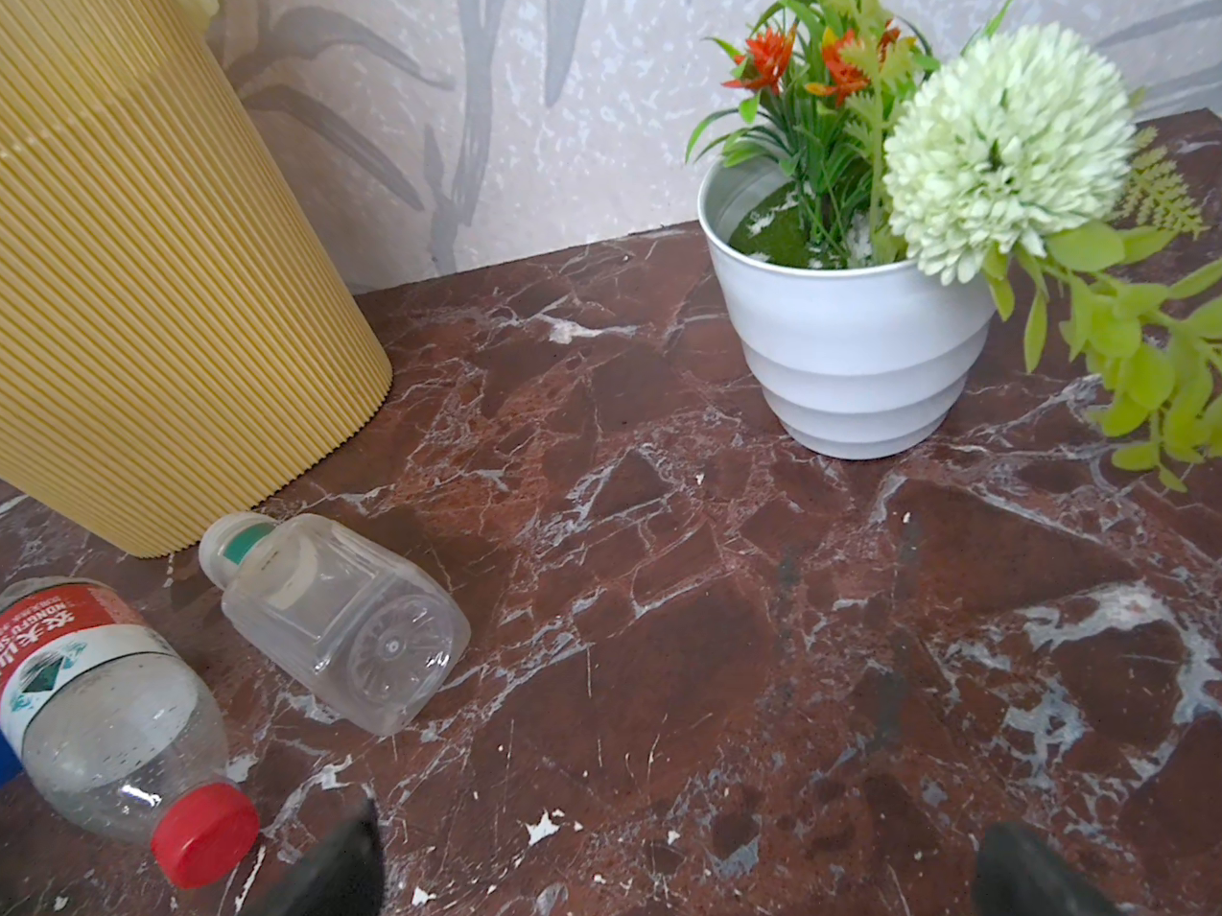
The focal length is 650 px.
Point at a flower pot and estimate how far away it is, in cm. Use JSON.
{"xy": [862, 344], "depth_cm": 24.4}
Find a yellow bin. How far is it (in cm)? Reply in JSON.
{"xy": [57, 276], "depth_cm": 28.9}
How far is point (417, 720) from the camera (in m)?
0.291
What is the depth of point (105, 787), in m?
0.248
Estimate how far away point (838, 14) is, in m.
0.219
